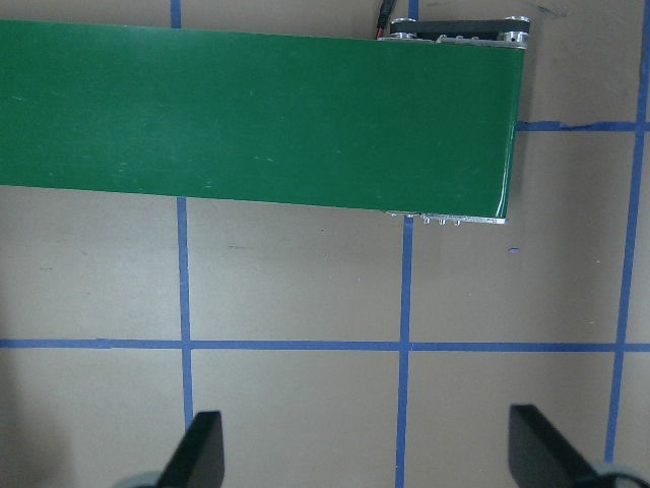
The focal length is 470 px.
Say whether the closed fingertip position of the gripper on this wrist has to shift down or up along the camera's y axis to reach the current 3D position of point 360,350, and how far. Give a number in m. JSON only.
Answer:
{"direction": "down", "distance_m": 0.063}

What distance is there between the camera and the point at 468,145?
1.407 feet

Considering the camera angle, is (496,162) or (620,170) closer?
(496,162)

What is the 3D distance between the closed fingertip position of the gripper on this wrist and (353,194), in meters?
0.29

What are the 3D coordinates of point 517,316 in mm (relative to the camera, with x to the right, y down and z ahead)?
(207, 84, 521)

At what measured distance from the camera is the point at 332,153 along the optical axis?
1.416 feet

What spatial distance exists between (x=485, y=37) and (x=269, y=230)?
0.928ft

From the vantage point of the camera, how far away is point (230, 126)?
1.412ft

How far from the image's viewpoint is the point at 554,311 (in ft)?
1.71

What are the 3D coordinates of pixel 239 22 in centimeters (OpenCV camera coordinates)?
(-9.4, -22.3, 48.1)

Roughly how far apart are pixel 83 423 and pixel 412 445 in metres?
0.38

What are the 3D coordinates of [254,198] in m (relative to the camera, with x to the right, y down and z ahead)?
(-0.071, -0.039, 0.436)

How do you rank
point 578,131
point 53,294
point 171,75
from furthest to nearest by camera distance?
point 53,294 > point 578,131 > point 171,75

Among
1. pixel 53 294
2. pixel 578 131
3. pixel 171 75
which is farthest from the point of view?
pixel 53 294

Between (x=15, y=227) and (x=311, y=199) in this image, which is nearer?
(x=311, y=199)

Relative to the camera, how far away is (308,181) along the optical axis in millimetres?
434

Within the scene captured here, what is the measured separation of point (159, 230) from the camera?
51.3 cm

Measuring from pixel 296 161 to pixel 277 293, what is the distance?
0.528 feet

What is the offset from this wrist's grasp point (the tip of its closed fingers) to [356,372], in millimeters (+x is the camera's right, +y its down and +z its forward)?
(18, 89, 373)

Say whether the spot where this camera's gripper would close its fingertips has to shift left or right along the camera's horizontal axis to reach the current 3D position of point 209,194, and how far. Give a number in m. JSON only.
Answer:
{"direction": "left", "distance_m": 0.124}

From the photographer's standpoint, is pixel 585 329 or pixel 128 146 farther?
pixel 585 329

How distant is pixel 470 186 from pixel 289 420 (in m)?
0.33

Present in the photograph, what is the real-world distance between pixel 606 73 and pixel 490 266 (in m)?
0.23

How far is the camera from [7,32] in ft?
1.39

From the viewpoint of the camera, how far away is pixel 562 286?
0.52m

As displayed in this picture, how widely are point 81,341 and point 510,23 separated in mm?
549

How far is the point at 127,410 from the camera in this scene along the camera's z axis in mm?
543
